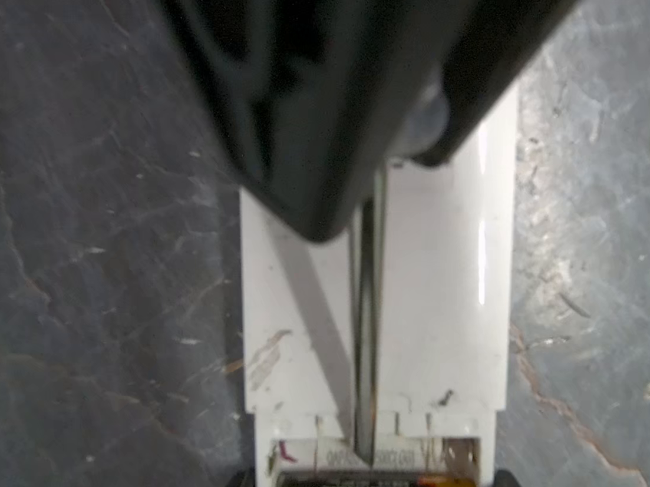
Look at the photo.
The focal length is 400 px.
<question>Which one is deeper in the image, the remote control at (442,295) or the spot at pixel (238,262)?</question>
<answer>the spot at pixel (238,262)</answer>
<question>depth from camera for the spot at pixel (409,483)
(Unit: millimeters)</question>
<answer>81 mm</answer>
<question>depth of the spot at pixel (137,477)
(Unit: millimeters)</question>
<answer>100 mm</answer>
<question>For the spot at pixel (134,431) and the spot at pixel (477,420), whose distance to the camera is larger?</question>
<answer>the spot at pixel (134,431)</answer>
<question>Compared with the spot at pixel (303,380), is the spot at pixel (55,387) closer to the camera? Write 1 for yes and 0 for no.</question>
<answer>0</answer>
<question>Give the 3D distance separating the remote control at (442,295) and the spot at pixel (477,420). (Unit: millimeters)</question>
<answer>27 mm</answer>
